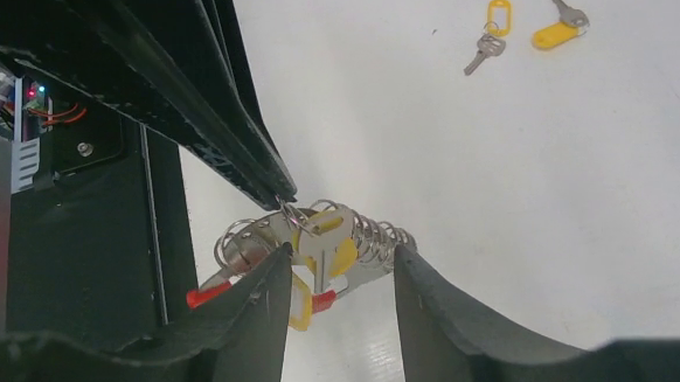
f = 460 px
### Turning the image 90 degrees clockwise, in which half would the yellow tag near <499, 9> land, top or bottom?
Bottom.

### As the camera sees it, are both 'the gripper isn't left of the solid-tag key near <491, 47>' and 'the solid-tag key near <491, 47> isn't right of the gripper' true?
No.

